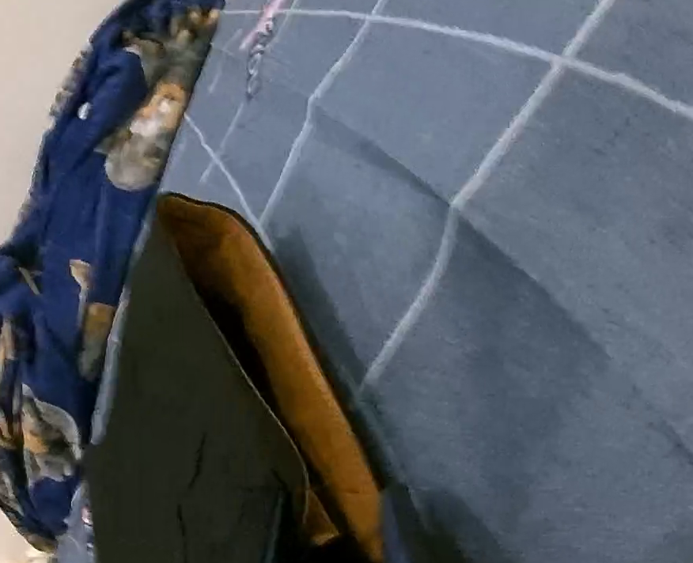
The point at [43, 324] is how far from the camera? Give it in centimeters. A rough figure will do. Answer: Roughly 50 cm.
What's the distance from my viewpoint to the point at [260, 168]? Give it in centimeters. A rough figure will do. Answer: Roughly 29 cm.
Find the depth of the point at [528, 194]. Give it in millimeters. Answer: Roughly 128 mm.
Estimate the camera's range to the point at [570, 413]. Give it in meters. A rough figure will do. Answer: Roughly 0.10 m.
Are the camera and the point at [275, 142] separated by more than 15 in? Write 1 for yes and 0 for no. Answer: 0
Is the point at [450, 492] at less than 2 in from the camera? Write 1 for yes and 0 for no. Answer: 0
